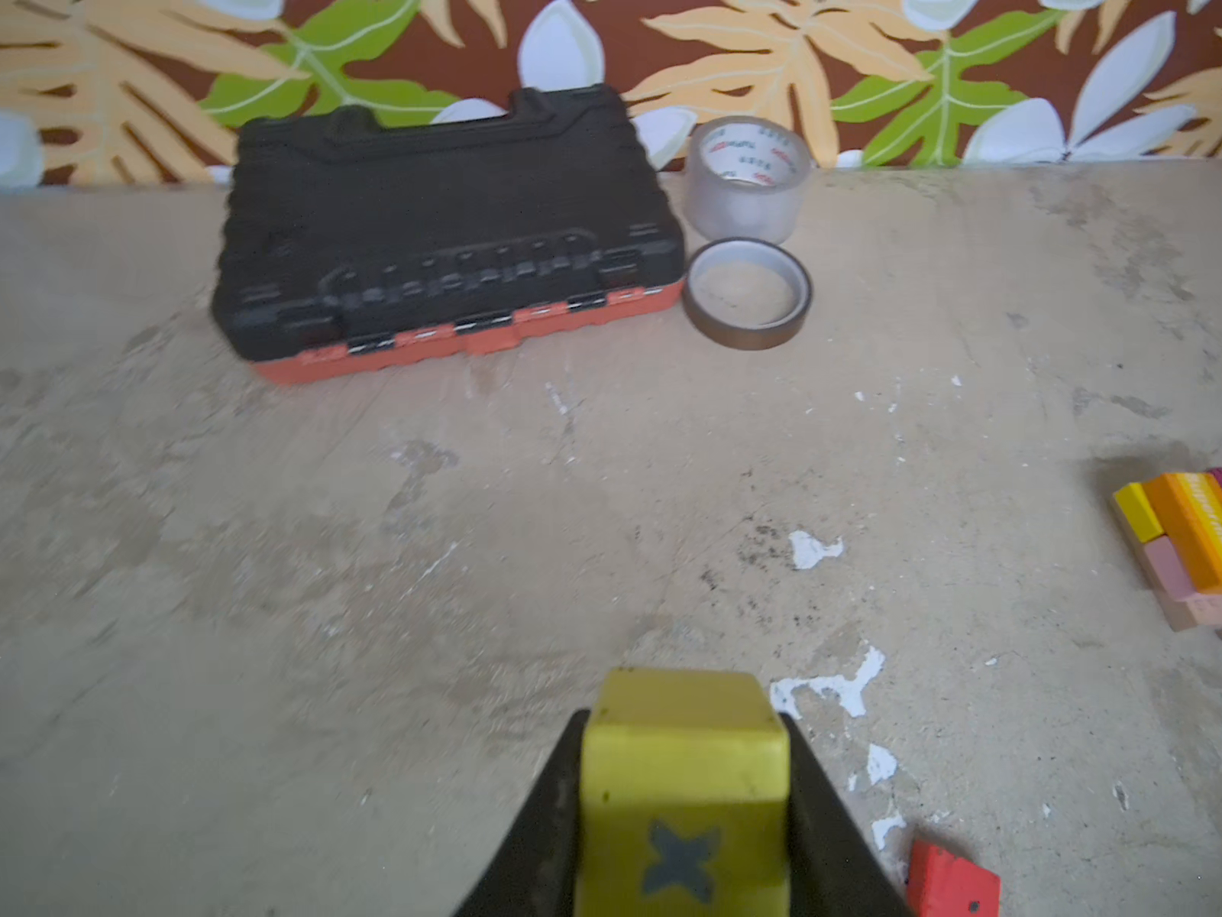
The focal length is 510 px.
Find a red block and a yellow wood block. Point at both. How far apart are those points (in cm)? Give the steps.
Red block: pixel (951, 886), depth ~ 20.3 cm
Yellow wood block: pixel (1134, 504), depth ~ 28.3 cm
Difference across the image ~ 19.6 cm
Depth difference = 28.3 - 20.3 = 8.0 cm
Total distance = sqrt(difference across the image**2 + depth difference**2) = sqrt(19.6**2 + 8.0**2) = 21.2 cm
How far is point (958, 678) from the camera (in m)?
0.26
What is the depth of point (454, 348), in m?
0.32
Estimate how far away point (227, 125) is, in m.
0.40
